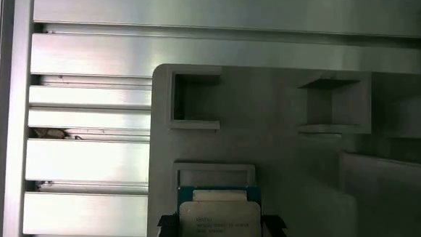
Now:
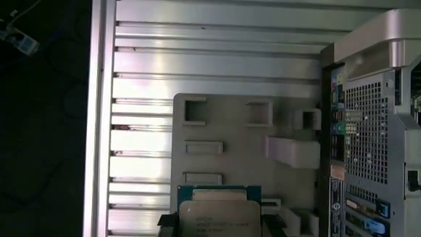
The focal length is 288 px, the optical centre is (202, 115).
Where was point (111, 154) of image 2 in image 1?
[28, 188]
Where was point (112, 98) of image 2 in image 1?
[31, 75]
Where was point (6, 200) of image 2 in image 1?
out of view
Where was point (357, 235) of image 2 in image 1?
out of view
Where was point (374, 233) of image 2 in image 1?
out of view
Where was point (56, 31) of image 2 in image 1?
hidden
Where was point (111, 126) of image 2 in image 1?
[30, 129]
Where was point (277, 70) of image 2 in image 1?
[359, 22]
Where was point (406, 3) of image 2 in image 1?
out of view
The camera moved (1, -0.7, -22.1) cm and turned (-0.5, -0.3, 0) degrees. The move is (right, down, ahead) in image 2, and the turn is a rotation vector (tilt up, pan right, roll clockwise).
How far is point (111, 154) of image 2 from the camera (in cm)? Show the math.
Same point in image 1: (28, 188)
Lens distortion: small
Without the rotation = (28, 188) rotated by (0.5, 0.3, 0) degrees = (30, 185)
Shift in x = 30 − 111 = -81 px
Pixels from centre = 30 − 202 = -172 px
Depth = (focal length × move right − pixels from centre × move ahead) / shift = (288 × 1 − (-172) × (-22.1)) / (-81) = (288 − 3801.2) / (-81) = -3513.2 / (-81) = 43.4 cm
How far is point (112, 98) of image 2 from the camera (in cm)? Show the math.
Same point in image 1: (31, 75)
Lens distortion: small
Without the rotation = (31, 75) rotated by (0.5, 0.3, 0) degrees = (33, 73)
Shift in x = 33 − 112 = -79 px
Pixels from centre = 33 − 202 = -169 px
Depth = (focal length × move right − pixels from centre × move ahead) / shift = (288 × 1 − (-169) × (-22.1)) / (-79) = (288 − 3734.9) / (-79) = -3446.9 / (-79) = 43.6 cm
